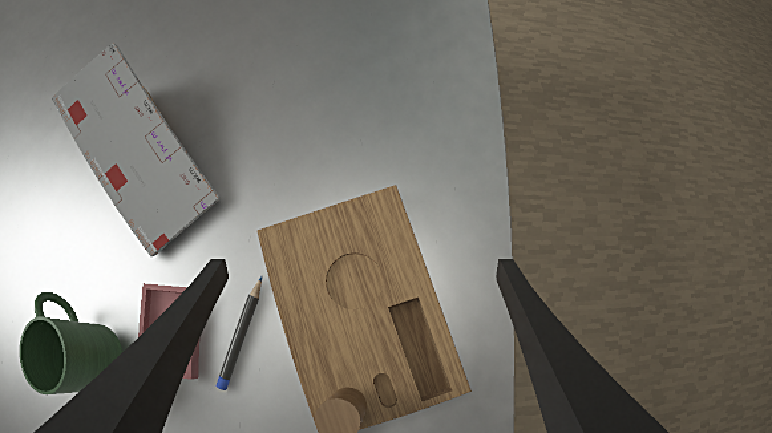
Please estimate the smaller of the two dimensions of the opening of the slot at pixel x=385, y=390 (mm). 14
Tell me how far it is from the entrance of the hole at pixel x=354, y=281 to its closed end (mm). 4
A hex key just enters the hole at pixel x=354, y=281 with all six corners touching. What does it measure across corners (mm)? 50
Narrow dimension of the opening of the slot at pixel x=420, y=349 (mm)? 27
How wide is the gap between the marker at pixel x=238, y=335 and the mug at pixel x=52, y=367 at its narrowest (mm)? 117
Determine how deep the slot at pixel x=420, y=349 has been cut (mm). 26
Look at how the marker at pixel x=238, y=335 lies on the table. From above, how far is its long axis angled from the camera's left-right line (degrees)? 70
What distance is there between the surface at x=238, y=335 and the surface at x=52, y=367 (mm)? 218
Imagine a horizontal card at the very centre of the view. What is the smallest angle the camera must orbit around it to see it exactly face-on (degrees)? 17
